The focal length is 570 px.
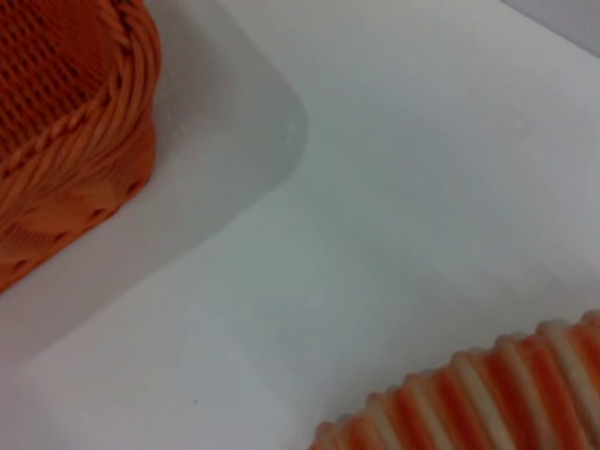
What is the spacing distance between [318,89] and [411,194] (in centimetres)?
7.8

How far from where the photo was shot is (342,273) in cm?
26.7

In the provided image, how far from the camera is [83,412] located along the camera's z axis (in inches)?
10.24

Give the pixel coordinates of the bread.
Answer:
(487, 398)

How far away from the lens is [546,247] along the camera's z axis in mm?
259

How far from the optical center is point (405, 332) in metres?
0.254

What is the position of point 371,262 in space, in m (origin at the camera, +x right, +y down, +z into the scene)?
(0.031, 0.017, 0.267)

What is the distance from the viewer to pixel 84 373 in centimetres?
26.6

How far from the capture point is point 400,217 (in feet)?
0.894

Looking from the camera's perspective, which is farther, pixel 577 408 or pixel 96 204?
pixel 96 204

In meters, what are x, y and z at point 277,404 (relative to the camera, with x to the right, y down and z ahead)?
(-0.013, 0.078, 0.250)

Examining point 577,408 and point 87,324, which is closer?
point 577,408

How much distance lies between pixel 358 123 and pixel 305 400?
14.0 cm

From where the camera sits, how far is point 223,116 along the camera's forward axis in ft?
1.003

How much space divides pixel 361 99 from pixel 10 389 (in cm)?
22.2

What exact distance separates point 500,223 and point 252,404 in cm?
14.0

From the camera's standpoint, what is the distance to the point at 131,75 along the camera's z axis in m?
0.217
